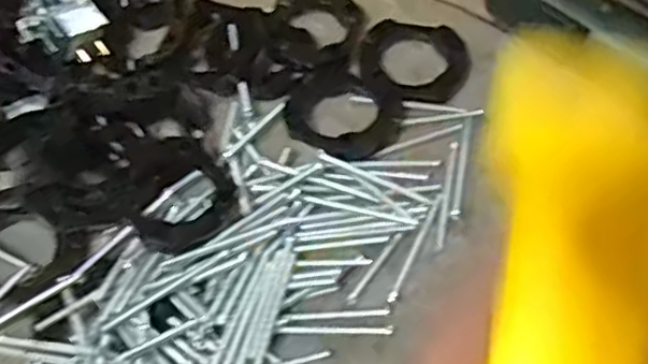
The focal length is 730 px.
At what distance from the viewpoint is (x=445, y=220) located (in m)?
0.348

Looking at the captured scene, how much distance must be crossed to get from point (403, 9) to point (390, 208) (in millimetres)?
144

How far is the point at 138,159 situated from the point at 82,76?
7.2 centimetres

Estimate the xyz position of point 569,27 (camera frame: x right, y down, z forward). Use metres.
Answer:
(0.127, -0.080, 0.379)

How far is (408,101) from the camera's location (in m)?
0.390

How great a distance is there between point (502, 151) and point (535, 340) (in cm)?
26.3

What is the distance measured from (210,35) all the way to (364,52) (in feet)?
0.285

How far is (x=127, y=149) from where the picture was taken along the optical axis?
35.0 centimetres

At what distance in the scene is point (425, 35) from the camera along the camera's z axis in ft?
1.351

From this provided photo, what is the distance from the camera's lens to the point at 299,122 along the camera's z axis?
0.373 m

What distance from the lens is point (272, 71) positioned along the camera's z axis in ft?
1.303

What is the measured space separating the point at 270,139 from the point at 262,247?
6.9 centimetres

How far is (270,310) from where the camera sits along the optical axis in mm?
325

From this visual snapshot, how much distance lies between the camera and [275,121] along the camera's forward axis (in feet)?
1.260

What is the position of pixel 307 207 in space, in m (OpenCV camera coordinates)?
(-0.007, 0.012, 0.348)

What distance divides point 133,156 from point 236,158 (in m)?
0.050

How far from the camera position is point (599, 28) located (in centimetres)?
37.4

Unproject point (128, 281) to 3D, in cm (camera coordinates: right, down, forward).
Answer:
(-8.6, 4.4, 32.2)
